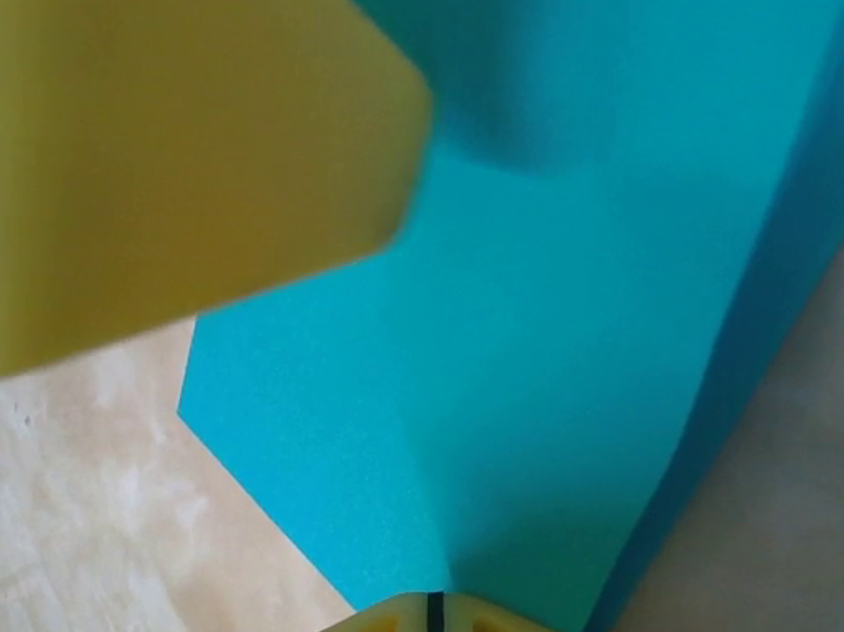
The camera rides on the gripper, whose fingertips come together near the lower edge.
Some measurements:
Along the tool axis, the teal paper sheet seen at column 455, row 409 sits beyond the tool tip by 0.8 cm.
